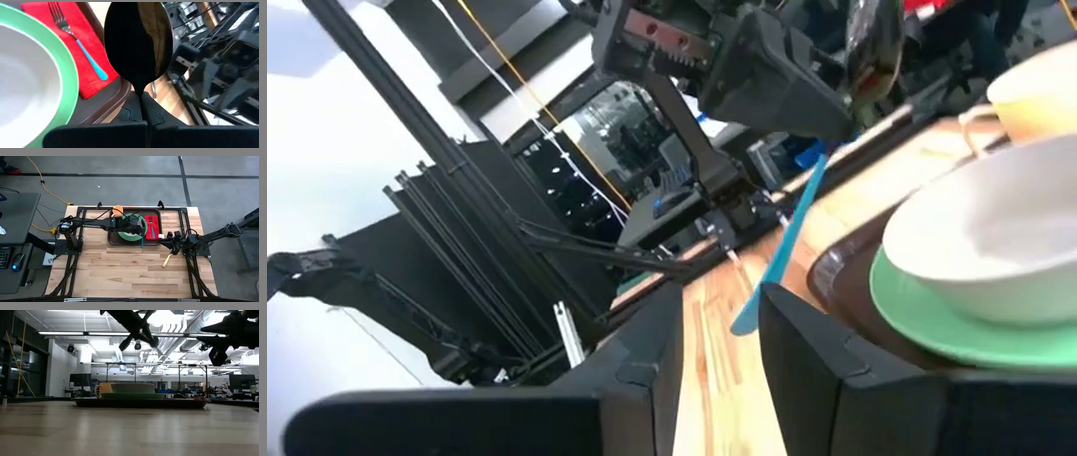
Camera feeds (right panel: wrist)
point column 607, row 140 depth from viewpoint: 350 centimetres
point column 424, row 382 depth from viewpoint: 246 centimetres
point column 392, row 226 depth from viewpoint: 250 centimetres
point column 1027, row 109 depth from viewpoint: 37 centimetres
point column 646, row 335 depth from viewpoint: 7 centimetres
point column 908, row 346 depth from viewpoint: 33 centimetres
